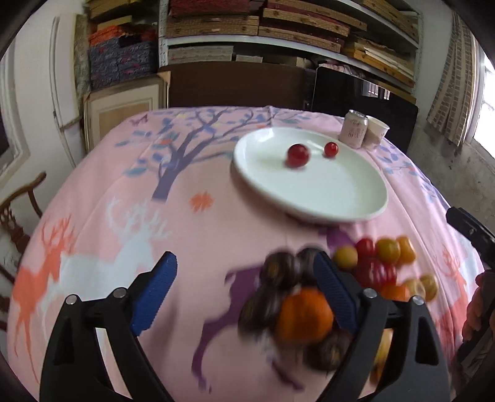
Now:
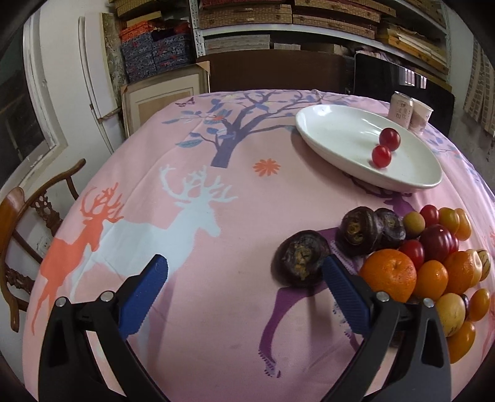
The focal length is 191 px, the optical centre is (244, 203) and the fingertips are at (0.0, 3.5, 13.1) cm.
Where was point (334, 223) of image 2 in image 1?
[259, 262]
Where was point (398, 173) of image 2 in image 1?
[334, 206]
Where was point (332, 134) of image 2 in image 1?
[273, 161]
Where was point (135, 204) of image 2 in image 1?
[86, 238]
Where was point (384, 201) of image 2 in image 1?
[317, 232]
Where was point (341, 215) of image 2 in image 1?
[265, 255]
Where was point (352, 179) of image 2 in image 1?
[284, 213]
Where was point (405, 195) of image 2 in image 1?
[343, 225]
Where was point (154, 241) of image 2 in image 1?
[102, 276]
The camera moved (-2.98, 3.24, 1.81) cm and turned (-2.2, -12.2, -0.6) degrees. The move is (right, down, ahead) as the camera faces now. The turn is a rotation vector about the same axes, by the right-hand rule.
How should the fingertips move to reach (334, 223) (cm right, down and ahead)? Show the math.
Same point in image 1: (259, 262)
Lens distortion: too large to triangulate
Depth ≈ 16.5 cm
Right of the camera ≈ 8.5 cm
Down from the camera ≈ 1.9 cm
From the fingertips = (right, down, depth) − fingertips = (8.5, 1.9, 16.5) − (0.0, 3.5, 13.1) = (8.5, -1.6, 3.4) cm
Between the fingers? no
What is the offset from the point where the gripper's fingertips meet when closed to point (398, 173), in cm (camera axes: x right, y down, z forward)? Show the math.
Same point in image 1: (334, 206)
Lens distortion: too large to triangulate
Depth ≈ 20.2 cm
Right of the camera ≈ 21.7 cm
Down from the camera ≈ -4.4 cm
From the fingertips = (right, down, depth) − fingertips = (21.7, -4.4, 20.2) − (0.0, 3.5, 13.1) = (21.7, -7.9, 7.1) cm
Between the fingers? no
